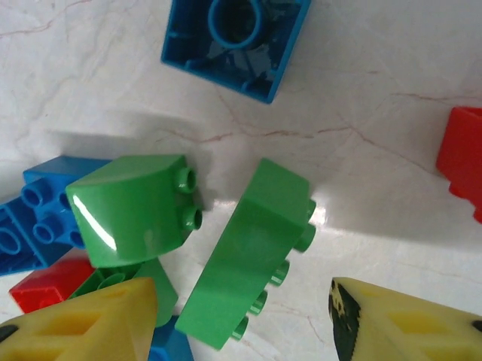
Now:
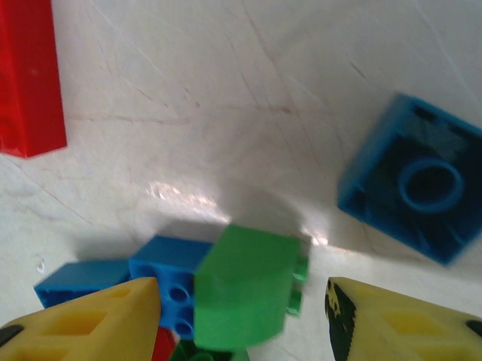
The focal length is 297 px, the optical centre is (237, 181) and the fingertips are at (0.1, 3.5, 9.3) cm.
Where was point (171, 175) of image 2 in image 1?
[51, 90]
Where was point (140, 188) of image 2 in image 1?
[27, 112]
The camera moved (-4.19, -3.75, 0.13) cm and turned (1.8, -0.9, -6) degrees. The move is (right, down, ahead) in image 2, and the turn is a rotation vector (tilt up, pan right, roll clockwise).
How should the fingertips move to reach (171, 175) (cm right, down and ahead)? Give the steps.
Match in image 1: (51, 90)
Lens distortion: small
Without the rotation = (51, 90) rotated by (-1.8, 0.9, 6) degrees = (69, 83)
Parallax in x = 69 - 171 = -102 px
Pixels from centre = 69 - 237 = -168 px
Depth = (focal length * move right - pixels from centre * move ahead) / parallax = (297 * (-4.19) - (-168) * 0.13) / (-102) = (-1244.43 - (-21.84)) / (-102) = -1222.59 / (-102) = 12.0 cm
Right of the camera = (x - centre x) * depth / focal length = (171 - 237) * 12.0 / 297 = -2.7 cm
Down from the camera = (y - centre y) * depth / focal length = (175 - 181) * 12.0 / 297 = -0.2 cm
From the fingertips = (right, down, depth) - fingertips = (-2.7, -0.2, 12.0) - (0.1, 3.5, 9.3) = (-2.8, -3.7, 2.7) cm
Would the fingertips close on that exact spot? no
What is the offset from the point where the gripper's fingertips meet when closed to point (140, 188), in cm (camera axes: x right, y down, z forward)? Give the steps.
Match in image 1: (27, 112)
Lens distortion: small
Without the rotation = (27, 112) rotated by (-1.8, 0.9, 6) degrees = (43, 102)
Parallax in x = 43 - 140 = -97 px
Pixels from centre = 43 - 237 = -194 px
Depth = (focal length * move right - pixels from centre * move ahead) / parallax = (297 * (-4.19) - (-194) * 0.13) / (-97) = (-1244.43 - (-25.22)) / (-97) = -1219.21 / (-97) = 12.6 cm
Right of the camera = (x - centre x) * depth / focal length = (140 - 237) * 12.6 / 297 = -4.1 cm
Down from the camera = (y - centre y) * depth / focal length = (188 - 181) * 12.6 / 297 = 0.3 cm
From the fingertips = (right, down, depth) - fingertips = (-4.1, 0.3, 12.6) - (0.1, 3.5, 9.3) = (-4.2, -3.2, 3.3) cm
Would the fingertips close on that exact spot? no
